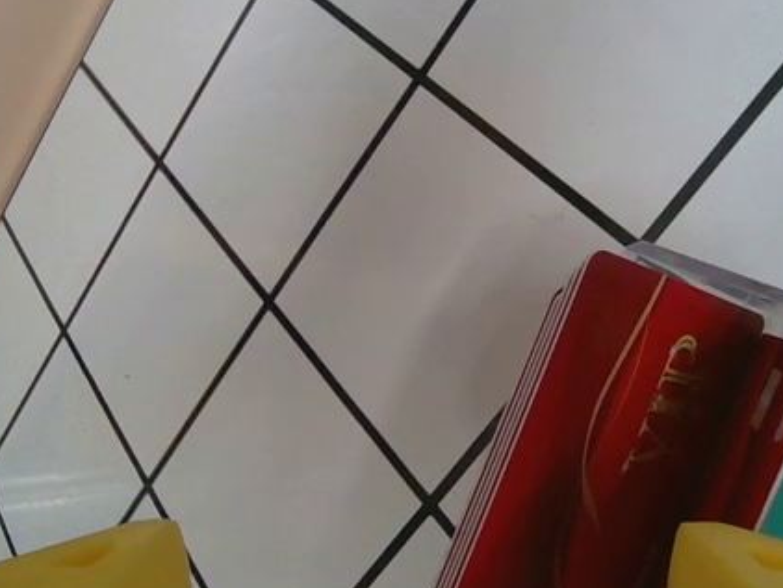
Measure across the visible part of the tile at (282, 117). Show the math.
Real size ≈ 9.2 cm
Edges: (215, 220), (342, 28)
Apparent size = √((342 - 215)² + (220 - 28)²) = 230 px
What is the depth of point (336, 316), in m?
0.26
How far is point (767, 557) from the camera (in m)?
0.08
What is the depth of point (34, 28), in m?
0.39
